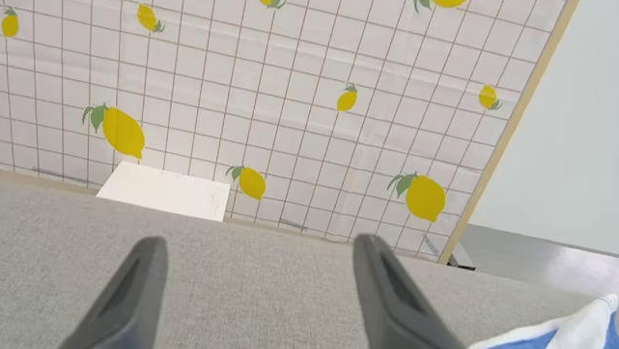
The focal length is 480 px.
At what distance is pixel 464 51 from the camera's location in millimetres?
834

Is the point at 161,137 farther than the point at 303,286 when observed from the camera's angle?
Yes

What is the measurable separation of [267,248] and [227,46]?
508mm

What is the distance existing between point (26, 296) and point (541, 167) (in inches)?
43.14

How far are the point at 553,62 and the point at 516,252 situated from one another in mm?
468

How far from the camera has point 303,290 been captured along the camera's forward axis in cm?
34.0

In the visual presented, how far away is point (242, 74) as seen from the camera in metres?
0.823

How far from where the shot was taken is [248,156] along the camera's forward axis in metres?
0.891

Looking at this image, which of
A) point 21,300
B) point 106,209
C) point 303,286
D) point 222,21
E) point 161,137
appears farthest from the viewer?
point 161,137

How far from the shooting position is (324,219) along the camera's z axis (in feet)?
3.154

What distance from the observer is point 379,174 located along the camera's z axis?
922 millimetres

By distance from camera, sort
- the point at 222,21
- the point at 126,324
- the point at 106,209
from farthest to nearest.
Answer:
the point at 222,21 > the point at 106,209 > the point at 126,324

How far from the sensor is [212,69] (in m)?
0.817

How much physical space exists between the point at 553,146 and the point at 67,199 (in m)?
1.027

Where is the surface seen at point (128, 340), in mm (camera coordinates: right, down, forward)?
(-32, 29, 78)

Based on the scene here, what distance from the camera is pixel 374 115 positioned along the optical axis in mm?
872

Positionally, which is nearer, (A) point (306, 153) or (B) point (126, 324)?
(B) point (126, 324)

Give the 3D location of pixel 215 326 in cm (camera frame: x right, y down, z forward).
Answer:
(-5.8, 9.4, 28.1)

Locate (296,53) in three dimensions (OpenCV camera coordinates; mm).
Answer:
(-25, -202, 816)

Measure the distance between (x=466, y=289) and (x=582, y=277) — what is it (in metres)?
1.005

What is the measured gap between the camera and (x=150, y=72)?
2.656 ft

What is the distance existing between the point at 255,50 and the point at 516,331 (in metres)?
0.612

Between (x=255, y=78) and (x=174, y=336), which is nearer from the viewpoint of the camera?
(x=174, y=336)
